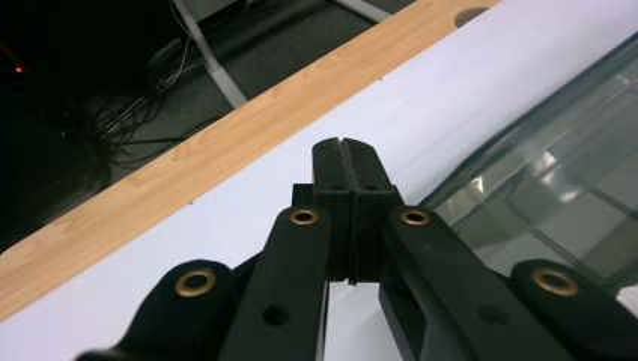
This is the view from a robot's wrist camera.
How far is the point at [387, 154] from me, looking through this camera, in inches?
It's about 10.1 inches away.

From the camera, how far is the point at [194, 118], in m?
I'd estimate 1.421 meters.

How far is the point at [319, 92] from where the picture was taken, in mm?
It's roughly 346 millimeters from the lens.

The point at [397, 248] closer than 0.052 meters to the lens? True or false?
False.

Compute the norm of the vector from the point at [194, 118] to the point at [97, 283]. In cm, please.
Estimated: 128.5 centimeters.

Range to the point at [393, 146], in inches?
I'd estimate 10.2 inches.

